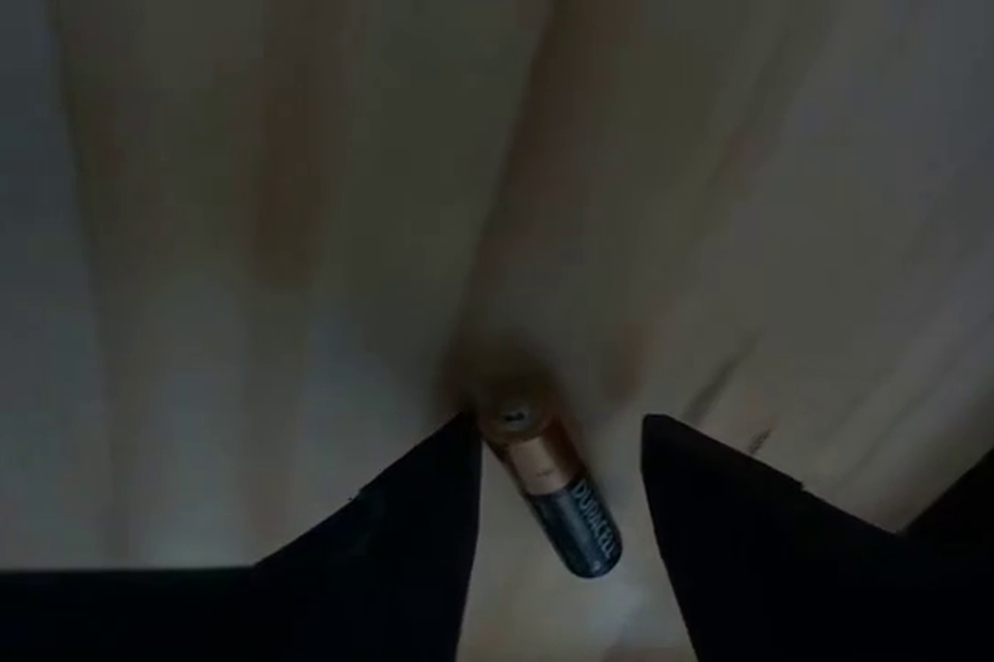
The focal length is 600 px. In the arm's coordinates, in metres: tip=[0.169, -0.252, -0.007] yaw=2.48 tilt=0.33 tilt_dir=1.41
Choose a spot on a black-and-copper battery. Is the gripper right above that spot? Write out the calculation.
Black-and-copper battery: pixel (543, 488)
Spot straight below the gripper: (559, 437)
Offset right in the image ≈ -0.004 m
Offset up in the image ≈ -0.003 m
Image right, in the arm's axes = (cos(yaw), sin(yaw)) = (cos(2.48), sin(2.48)) = (-0.789, 0.614)
Image up, in the arm's axes = (-sin(yaw), cos(yaw)) = (-0.614, -0.789)
Move = offset right × image right + offset up × image up = -0.004 × (-0.789, 0.614) + (-0.003) × (-0.614, -0.789) = (0.005, 0.000) m
Goal = tip + move = (0.169, -0.252) + (0.005, 0.000) = (0.174, -0.252) m
Distance to move = √(0.005² + 0.000²) = 0.005 m
Lined up (within 0.02 m)? 0.005 < 0.02, so yes
